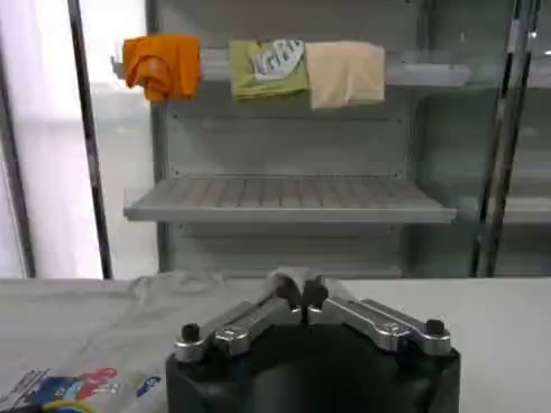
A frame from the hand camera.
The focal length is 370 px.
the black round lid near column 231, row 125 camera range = No black round lid in view.
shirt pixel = column 75, row 327
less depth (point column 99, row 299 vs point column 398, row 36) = Point column 99, row 299.
